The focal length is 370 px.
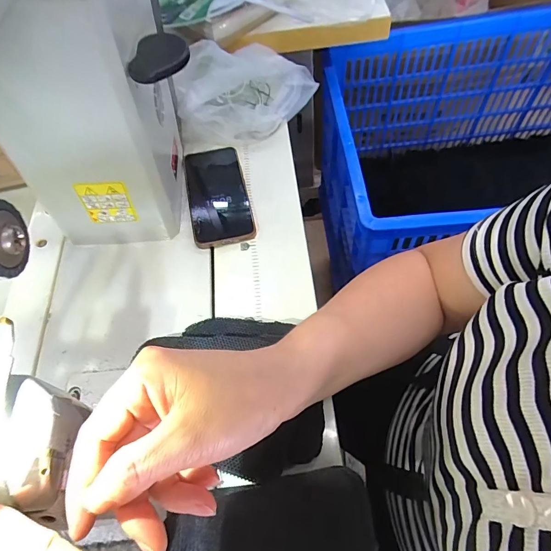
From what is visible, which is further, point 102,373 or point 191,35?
point 191,35

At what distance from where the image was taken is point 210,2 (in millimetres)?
569

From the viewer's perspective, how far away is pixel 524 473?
0.630 feet

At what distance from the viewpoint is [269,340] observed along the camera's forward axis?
338 millimetres

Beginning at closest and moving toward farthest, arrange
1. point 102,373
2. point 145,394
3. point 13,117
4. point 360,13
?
1. point 145,394
2. point 13,117
3. point 102,373
4. point 360,13

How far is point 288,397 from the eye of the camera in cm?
19.1

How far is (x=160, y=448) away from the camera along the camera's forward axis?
0.536 ft

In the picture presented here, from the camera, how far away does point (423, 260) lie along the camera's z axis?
33.8 cm

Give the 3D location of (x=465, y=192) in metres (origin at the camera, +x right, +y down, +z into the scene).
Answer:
(0.482, -0.210, 0.947)

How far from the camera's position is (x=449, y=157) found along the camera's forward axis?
36.80 inches

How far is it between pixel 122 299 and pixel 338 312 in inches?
10.34

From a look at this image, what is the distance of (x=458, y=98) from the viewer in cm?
85.4

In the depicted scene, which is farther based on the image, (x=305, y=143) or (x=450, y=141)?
(x=305, y=143)

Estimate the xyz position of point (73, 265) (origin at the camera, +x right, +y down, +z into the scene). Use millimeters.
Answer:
(-238, -11, 428)

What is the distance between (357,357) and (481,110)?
88.7 centimetres

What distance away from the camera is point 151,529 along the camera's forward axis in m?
0.170

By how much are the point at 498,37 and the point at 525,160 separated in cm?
28.3

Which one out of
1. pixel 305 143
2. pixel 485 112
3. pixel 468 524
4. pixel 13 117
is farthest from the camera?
pixel 305 143

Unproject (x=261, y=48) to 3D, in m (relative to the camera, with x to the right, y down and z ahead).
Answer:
(-0.022, -0.358, 0.585)

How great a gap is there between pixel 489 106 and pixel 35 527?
1.068 meters

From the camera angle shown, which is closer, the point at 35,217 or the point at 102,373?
the point at 102,373

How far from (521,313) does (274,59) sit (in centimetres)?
53.2

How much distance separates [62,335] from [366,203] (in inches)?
16.97
